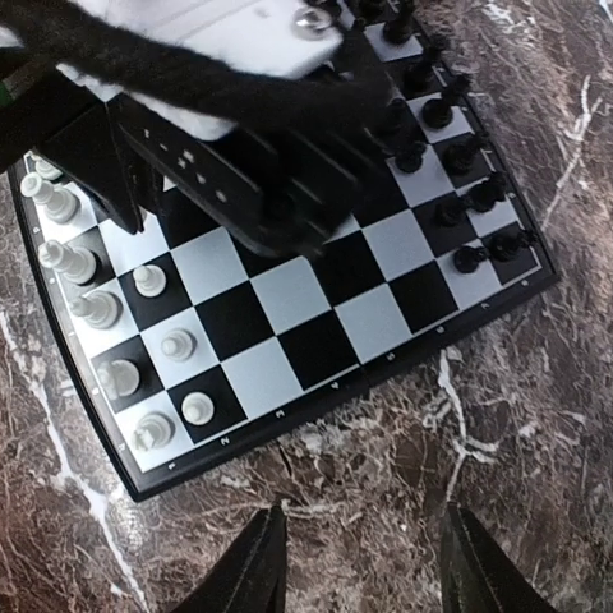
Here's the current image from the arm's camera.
The white pawn located at (x=60, y=204), left of the hand or right of it?
Left.
Along the tool's pointing axis, how far past the tip is the white pawn located at (x=60, y=204) in centimetres?
12.9 centimeters.
